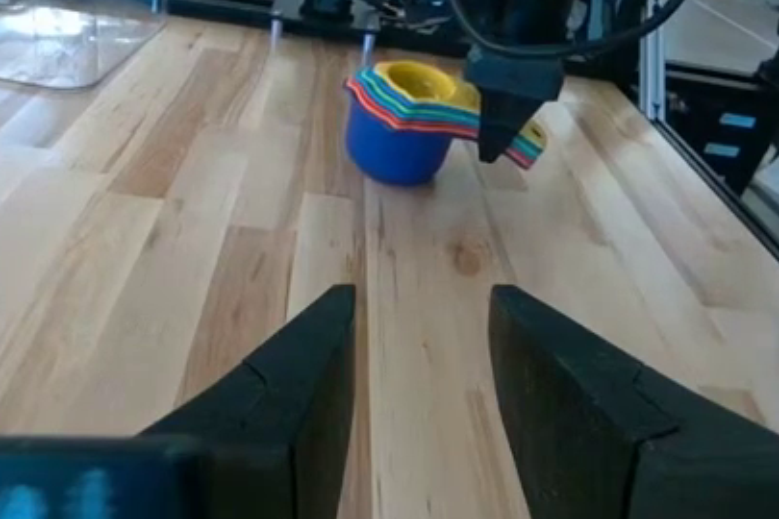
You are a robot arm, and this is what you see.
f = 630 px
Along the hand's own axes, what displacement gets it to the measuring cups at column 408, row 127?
12 mm to the right; 40 mm down; 326 mm forward
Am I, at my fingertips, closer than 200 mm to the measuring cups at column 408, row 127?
No
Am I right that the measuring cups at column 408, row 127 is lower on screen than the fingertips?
No
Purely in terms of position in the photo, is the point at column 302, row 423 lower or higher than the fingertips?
Lower
